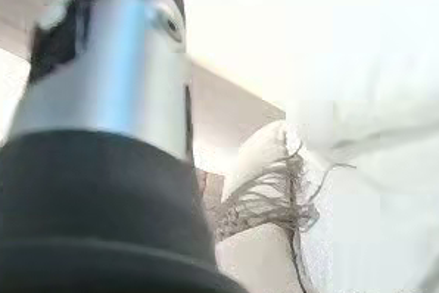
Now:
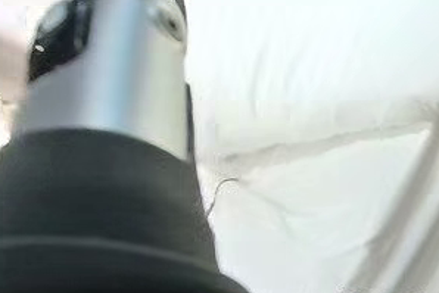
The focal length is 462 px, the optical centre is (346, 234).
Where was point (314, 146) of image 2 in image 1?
[421, 132]
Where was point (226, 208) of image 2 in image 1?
[332, 192]
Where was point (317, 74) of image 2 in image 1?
[432, 63]
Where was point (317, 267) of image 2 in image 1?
[414, 241]
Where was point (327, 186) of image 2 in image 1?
[430, 168]
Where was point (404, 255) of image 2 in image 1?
out of view
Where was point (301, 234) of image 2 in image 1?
[401, 212]
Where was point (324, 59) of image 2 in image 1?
out of view
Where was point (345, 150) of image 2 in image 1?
out of view
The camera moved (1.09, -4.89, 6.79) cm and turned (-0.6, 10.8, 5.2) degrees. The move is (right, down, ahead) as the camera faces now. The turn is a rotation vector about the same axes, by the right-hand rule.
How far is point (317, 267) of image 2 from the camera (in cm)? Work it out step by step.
Match in image 1: (414, 241)
Lens distortion: small
With the camera's turn undone = (414, 241) rotated by (0.6, -10.8, -5.2) degrees = (327, 234)
Disparity in y = 234 − 267 = -33 px
Pixels from centre = 234 − 234 = 0 px
Depth = (focal length × move down − pixels from centre × move ahead) / disparity = (462 × (-4.89) − 0 × 6.79) / (-33) = (-2259.18 − 0) / (-33) = -2259.18 / (-33) = 68.5 cm
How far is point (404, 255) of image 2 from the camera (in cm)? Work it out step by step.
Match in image 1: out of view, so can't triangulate
Depth by eye ≈ 65.2 cm
